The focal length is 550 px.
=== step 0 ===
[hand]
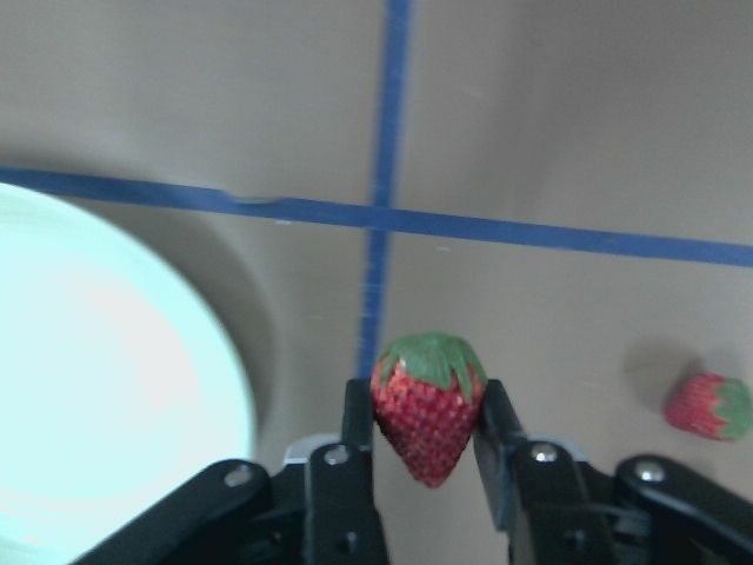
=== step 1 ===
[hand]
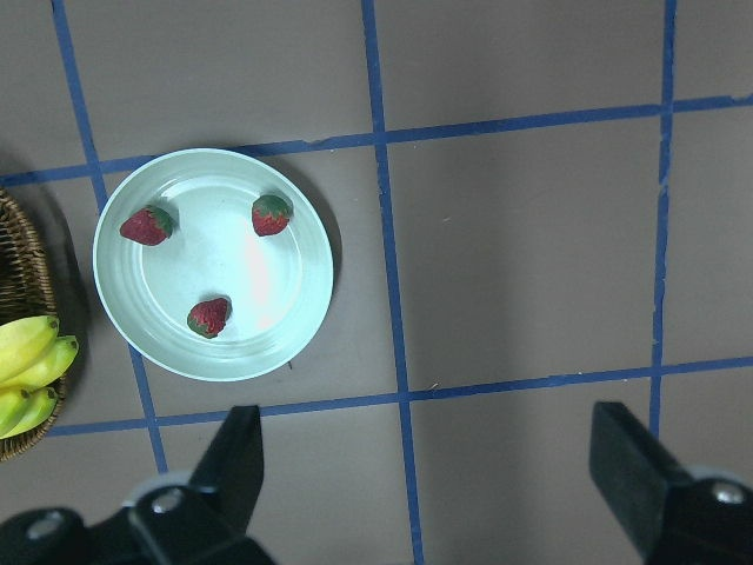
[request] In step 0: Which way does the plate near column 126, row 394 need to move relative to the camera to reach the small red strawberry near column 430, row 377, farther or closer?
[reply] closer
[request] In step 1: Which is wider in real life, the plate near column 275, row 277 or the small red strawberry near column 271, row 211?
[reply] the plate
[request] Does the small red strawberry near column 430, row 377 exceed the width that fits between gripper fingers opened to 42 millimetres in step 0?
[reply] no
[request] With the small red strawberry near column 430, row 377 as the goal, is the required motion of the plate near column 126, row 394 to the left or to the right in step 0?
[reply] right
